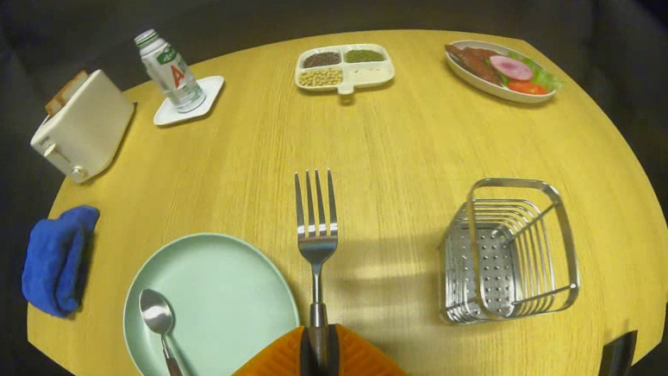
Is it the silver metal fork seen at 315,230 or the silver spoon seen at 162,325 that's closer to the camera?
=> The silver metal fork
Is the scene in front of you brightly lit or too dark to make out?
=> Brightly lit
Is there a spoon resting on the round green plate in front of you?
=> Yes, there is.
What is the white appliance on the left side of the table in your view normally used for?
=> It is a toaster, used for toasting slices of bread.
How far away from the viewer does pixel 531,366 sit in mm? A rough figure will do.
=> Approximately 155 millimetres
